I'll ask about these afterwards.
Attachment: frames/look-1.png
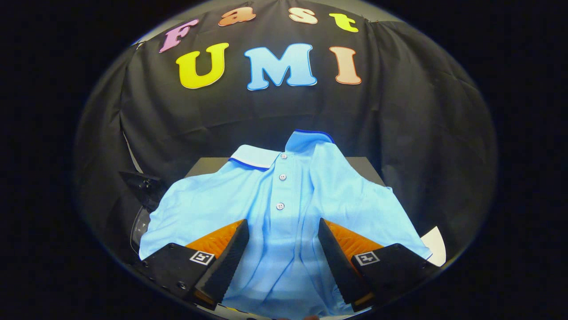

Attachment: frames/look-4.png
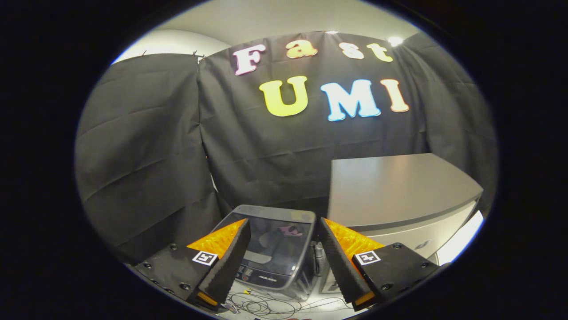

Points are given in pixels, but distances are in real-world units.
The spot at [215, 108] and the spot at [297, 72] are 64.4 cm apart.
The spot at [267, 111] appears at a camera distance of 91.0 cm.
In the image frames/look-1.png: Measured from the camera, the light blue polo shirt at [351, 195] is 18.5 cm away.
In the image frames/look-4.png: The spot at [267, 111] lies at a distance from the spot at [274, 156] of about 35.7 cm.
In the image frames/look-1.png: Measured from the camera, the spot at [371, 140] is 79.6 cm away.
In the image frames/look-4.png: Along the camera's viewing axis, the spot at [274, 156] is 97.0 cm out.
